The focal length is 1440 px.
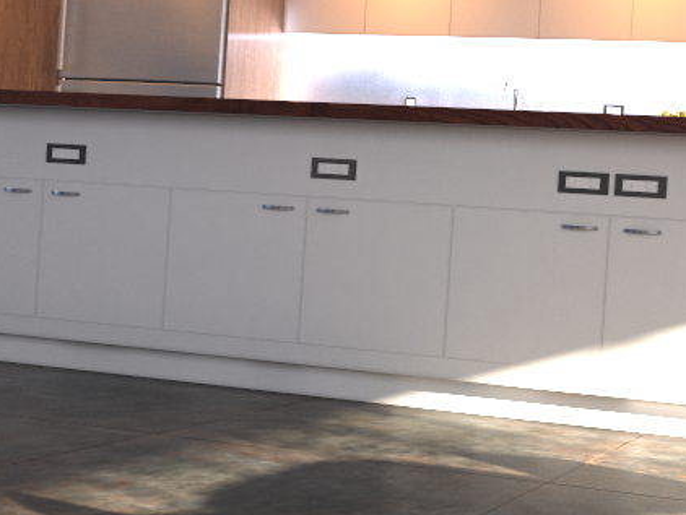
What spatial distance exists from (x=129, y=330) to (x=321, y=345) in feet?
2.40

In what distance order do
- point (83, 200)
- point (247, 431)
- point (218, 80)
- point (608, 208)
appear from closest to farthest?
point (247, 431)
point (608, 208)
point (83, 200)
point (218, 80)

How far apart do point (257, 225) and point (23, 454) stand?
1.49 meters

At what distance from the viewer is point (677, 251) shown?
4236 millimetres

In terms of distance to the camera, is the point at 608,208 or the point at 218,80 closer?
the point at 608,208

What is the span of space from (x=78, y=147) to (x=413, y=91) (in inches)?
116

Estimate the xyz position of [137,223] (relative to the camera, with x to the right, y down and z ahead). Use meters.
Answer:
(-0.69, -0.12, 5.07)

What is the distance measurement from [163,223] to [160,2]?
107 inches

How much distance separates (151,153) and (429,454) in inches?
69.0

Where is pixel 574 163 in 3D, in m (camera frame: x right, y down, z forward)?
(0.71, -0.29, 4.37)

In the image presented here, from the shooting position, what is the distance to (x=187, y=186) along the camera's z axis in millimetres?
4987

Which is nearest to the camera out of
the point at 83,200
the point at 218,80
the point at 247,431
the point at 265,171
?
the point at 247,431

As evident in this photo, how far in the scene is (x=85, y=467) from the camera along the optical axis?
344 centimetres

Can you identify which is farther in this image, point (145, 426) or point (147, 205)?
point (147, 205)

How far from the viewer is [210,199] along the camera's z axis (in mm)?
4946

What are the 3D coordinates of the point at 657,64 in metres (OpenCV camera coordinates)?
(1.59, -0.98, 7.17)

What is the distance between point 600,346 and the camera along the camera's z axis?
4.35 m

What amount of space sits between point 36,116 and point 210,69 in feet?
7.18

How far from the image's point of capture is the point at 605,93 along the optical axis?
23.9 feet

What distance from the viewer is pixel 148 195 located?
5.06 m

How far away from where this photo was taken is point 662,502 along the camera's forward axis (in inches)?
129

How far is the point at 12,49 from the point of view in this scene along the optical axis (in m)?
7.94

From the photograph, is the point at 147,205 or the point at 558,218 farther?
the point at 147,205
